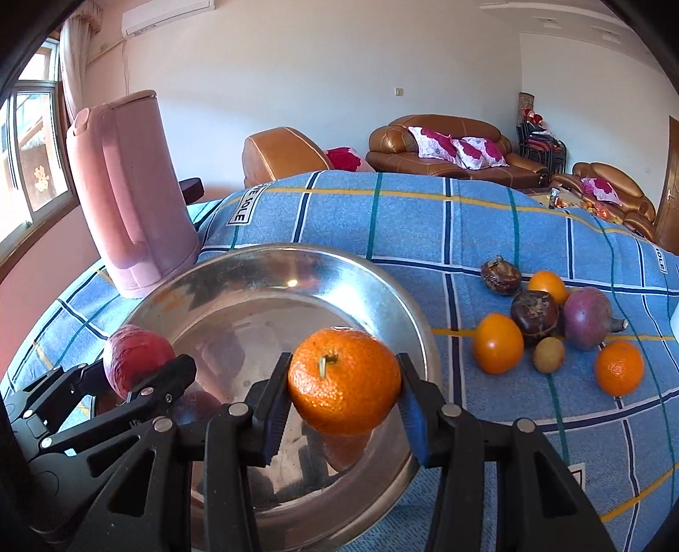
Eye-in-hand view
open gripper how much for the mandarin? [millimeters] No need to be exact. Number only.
43
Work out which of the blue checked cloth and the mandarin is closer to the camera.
mandarin
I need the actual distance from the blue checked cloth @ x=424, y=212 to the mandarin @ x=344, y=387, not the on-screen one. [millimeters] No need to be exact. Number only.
220
